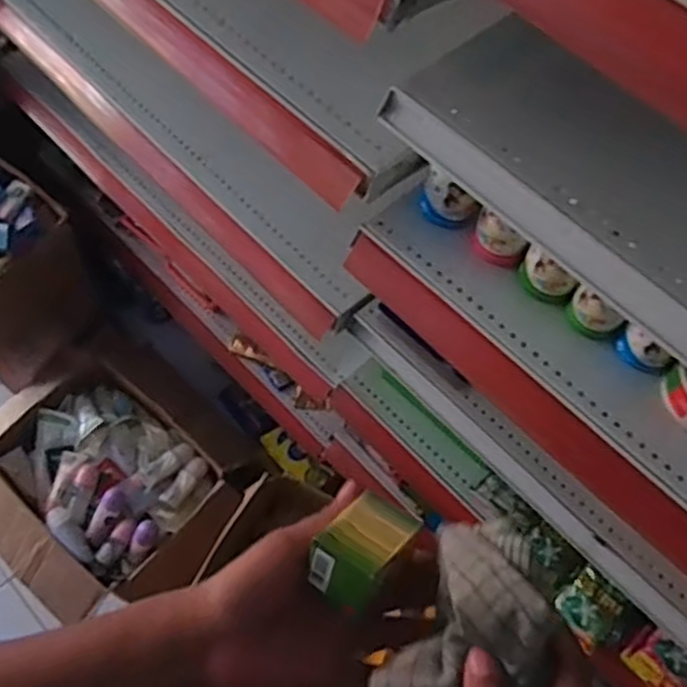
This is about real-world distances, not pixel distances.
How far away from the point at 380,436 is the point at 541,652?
2.250 ft

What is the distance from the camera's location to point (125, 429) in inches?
51.95

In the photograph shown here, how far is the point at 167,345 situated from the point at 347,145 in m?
0.987

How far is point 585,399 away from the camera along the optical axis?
607 mm

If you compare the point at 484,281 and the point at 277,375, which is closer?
the point at 484,281

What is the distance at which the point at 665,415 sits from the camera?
59.0 cm

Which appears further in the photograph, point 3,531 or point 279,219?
point 3,531

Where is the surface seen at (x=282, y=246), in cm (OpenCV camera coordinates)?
(-7.6, -11.9, 89.3)

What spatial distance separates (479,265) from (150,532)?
0.813m

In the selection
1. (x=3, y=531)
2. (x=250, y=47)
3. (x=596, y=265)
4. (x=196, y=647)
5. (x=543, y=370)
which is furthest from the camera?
(x=3, y=531)

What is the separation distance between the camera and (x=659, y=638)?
2.694ft

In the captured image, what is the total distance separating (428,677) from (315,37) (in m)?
0.543

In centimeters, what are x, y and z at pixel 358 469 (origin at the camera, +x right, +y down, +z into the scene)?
(2.3, 19.5, 110.6)

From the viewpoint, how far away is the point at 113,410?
1338mm

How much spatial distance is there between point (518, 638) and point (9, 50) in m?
1.301

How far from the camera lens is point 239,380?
134.8 centimetres

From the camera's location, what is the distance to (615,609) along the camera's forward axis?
2.711 ft

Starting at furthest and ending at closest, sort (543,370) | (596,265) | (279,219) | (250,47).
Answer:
(279,219) > (250,47) > (543,370) > (596,265)

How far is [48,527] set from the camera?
3.885ft

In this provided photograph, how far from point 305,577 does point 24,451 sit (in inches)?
40.29

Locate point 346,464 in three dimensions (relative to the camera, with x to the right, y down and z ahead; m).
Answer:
(0.004, 0.189, 1.115)

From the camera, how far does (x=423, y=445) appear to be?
947 millimetres

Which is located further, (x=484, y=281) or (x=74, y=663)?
(x=484, y=281)
